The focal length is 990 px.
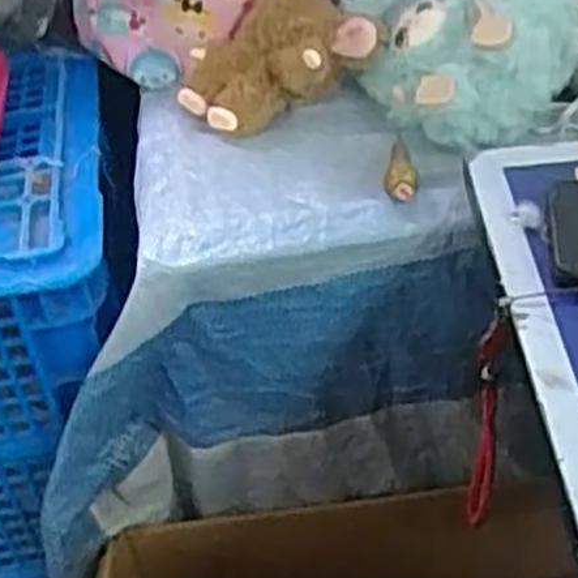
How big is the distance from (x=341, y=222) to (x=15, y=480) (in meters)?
0.305

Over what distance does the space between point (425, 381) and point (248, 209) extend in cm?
16.8

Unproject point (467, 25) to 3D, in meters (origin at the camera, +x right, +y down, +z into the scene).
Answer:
(0.112, -0.164, 0.632)

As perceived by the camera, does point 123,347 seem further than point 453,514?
No

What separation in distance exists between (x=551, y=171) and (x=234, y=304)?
7.91 inches

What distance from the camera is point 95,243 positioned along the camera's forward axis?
0.598m

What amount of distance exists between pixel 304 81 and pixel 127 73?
144 mm

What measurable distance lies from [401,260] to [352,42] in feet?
0.534

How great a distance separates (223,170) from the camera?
2.079 feet

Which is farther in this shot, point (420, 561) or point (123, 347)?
point (420, 561)

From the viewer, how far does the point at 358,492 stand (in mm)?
720

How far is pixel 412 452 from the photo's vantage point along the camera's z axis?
698mm

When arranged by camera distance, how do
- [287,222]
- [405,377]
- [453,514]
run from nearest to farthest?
1. [287,222]
2. [405,377]
3. [453,514]

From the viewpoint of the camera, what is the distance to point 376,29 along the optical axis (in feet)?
2.135

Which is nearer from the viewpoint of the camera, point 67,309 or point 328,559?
point 67,309

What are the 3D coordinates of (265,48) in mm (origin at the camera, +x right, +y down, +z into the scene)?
(-15, -157, 668)

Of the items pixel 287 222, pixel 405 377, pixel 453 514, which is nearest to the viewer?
pixel 287 222

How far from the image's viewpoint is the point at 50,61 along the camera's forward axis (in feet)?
2.435

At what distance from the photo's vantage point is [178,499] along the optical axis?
0.720 metres

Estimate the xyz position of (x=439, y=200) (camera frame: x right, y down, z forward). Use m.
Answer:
(0.091, -0.053, 0.599)

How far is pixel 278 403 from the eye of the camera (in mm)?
655

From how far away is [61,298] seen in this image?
59.1cm

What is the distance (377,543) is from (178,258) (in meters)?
0.303
